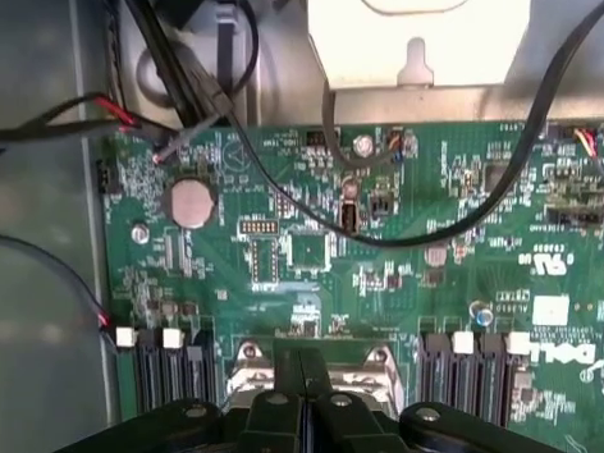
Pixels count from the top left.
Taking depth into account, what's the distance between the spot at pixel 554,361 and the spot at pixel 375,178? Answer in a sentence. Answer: The real-world distance between the spot at pixel 554,361 and the spot at pixel 375,178 is approximately 10.5 cm.
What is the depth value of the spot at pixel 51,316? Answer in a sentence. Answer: The spot at pixel 51,316 lies at roughly 17.7 cm from the camera.
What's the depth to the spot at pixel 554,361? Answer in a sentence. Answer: Relative to the camera, the spot at pixel 554,361 sits at a depth of 21.3 cm.
